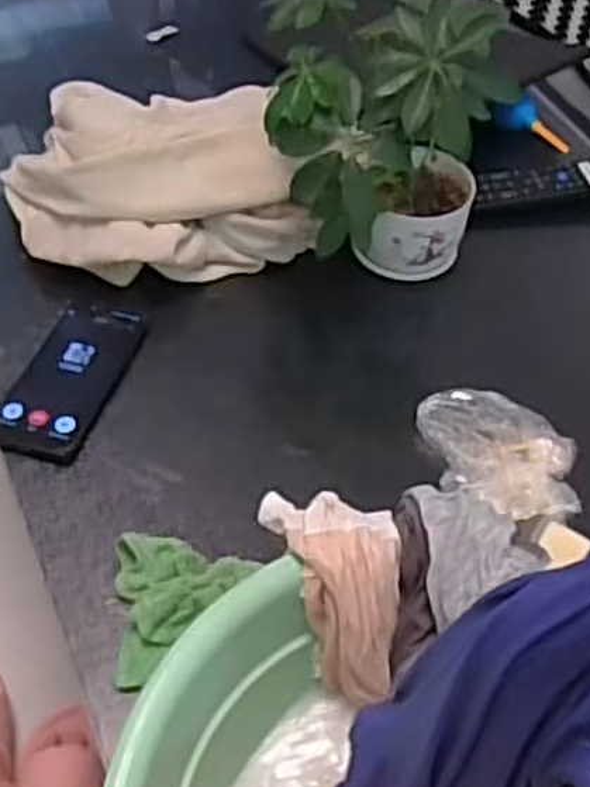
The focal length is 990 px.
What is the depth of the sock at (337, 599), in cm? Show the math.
Opposite edges: (275, 492), (357, 707)
Actual span ≈ 14.0 cm
Span in the image = √((357 - 275)² + (707 - 492)²) = 230 px
Depth = focal length × actual span / span in the image = 990 × 14.0 / 230 = 60.3 cm
